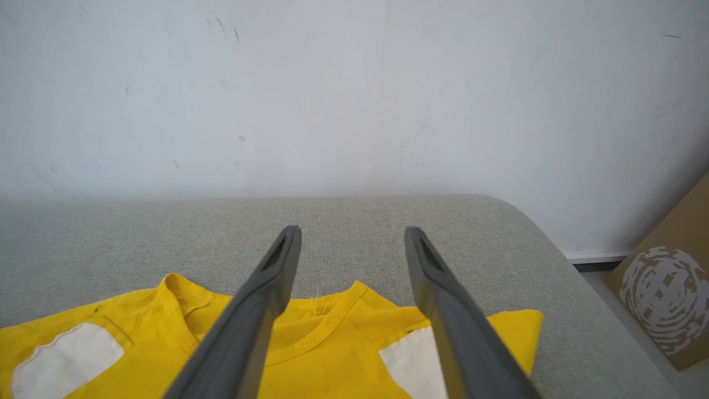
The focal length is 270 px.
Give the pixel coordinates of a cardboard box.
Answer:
[664,288]

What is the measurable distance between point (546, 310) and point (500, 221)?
0.139 metres

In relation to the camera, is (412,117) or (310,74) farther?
(412,117)

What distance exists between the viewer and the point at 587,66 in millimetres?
397

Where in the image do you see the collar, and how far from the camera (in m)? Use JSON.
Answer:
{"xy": [324, 329], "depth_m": 0.221}

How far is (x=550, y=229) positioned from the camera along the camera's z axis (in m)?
0.623

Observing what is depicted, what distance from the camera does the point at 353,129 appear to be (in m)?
0.448

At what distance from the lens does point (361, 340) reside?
0.215 metres

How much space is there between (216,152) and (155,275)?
254 mm

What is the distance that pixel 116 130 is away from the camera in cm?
43.0

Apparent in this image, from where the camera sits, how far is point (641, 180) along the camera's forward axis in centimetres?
54.4

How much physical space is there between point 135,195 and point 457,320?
0.623 metres

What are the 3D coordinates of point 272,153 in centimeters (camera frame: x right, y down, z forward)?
(-13.6, -7.6, 46.9)

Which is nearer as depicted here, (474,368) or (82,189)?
(474,368)

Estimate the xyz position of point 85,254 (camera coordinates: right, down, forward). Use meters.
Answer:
(-0.289, 0.061, 0.287)

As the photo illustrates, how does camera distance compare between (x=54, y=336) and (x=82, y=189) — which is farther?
(x=82, y=189)

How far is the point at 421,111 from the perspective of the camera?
1.420 feet

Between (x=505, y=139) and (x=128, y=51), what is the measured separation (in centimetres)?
58.9

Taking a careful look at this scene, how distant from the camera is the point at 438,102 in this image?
16.76 inches
